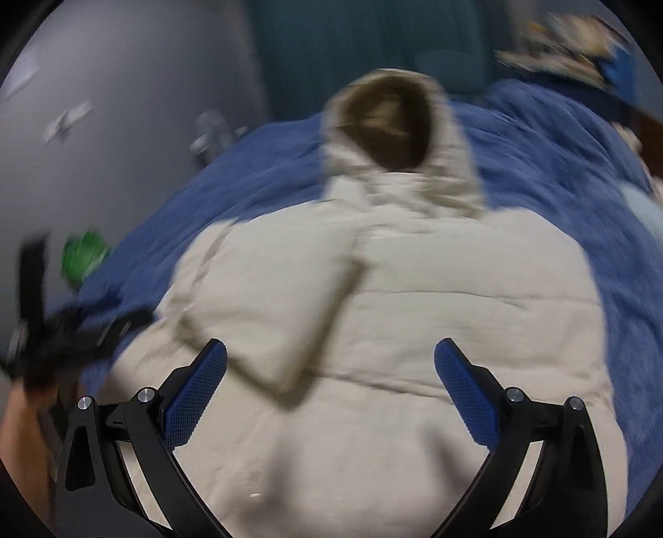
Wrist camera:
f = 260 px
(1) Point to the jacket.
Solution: (x=456, y=331)
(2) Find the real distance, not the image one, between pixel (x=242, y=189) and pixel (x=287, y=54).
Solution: Around 2062 mm.
